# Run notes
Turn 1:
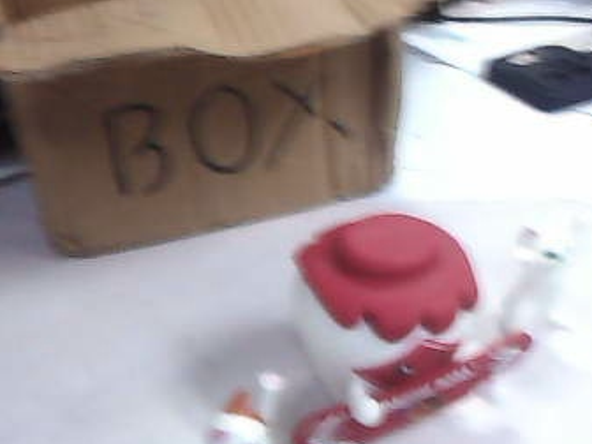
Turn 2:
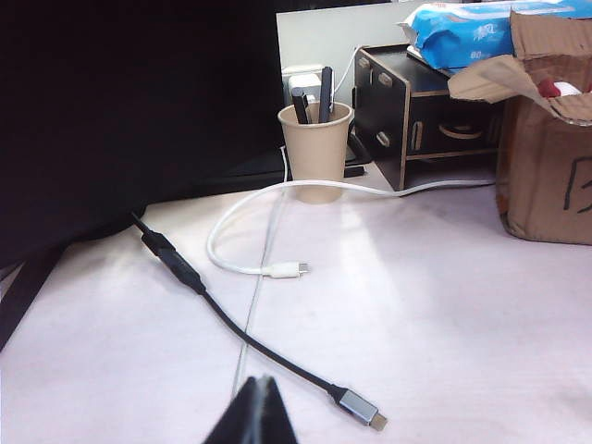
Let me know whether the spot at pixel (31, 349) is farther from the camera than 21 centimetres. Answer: yep
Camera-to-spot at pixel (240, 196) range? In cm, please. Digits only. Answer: 47.9
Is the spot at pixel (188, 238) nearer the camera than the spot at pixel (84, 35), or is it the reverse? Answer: spot at pixel (84, 35)
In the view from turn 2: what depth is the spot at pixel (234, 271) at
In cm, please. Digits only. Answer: 36.3
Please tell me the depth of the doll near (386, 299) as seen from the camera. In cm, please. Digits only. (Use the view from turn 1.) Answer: 26.3
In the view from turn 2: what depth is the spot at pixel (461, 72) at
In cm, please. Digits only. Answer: 37.4
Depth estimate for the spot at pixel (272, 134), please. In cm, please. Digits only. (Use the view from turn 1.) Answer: 40.1
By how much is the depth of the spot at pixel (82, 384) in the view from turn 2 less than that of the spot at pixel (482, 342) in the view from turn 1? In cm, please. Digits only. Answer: 6.3
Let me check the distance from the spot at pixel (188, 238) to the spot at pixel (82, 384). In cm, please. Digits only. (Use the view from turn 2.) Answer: 16.7
